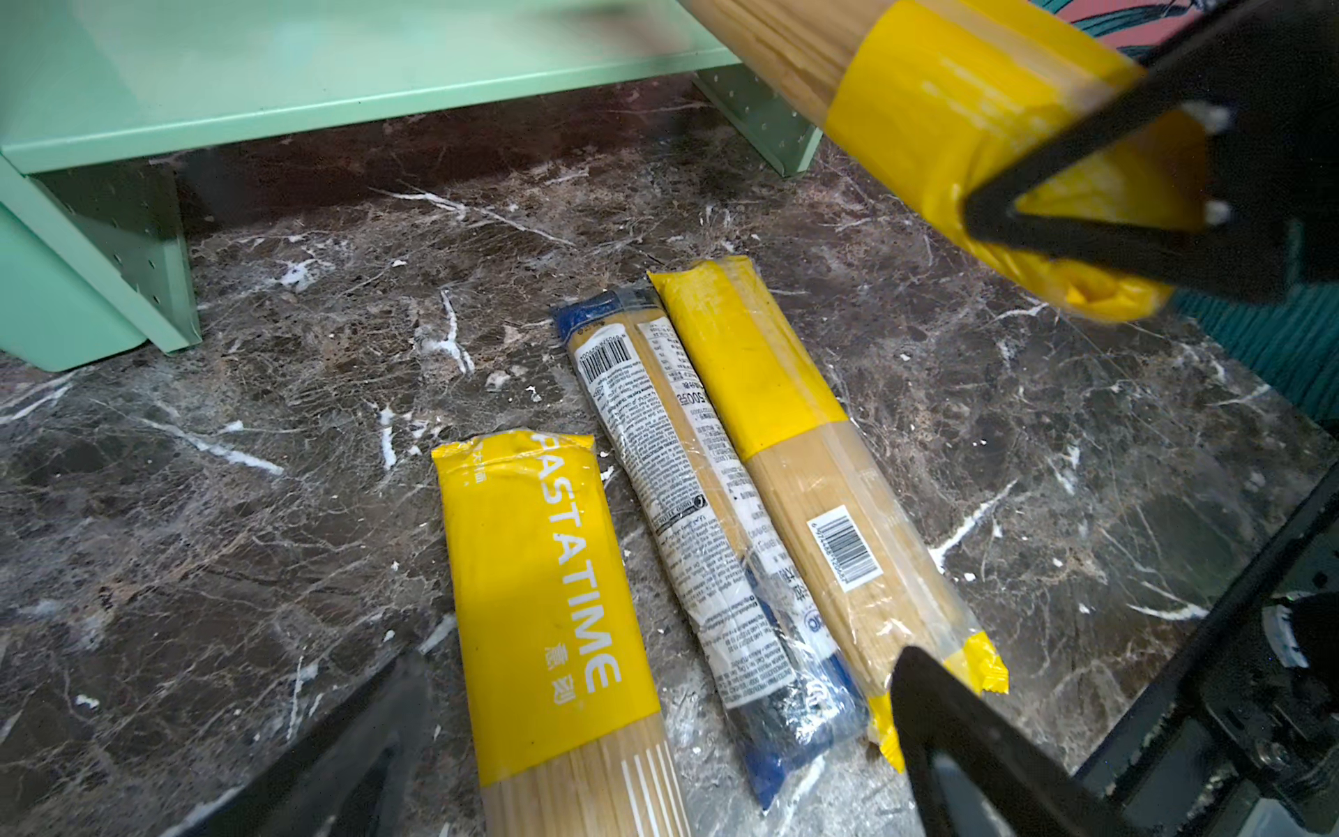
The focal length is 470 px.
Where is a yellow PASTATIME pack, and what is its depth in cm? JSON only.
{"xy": [560, 684], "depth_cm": 20.5}
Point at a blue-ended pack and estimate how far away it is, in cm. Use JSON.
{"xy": [792, 702], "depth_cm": 21.0}
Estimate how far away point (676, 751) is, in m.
0.225
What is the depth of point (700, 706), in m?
0.236
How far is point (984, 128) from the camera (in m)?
0.157
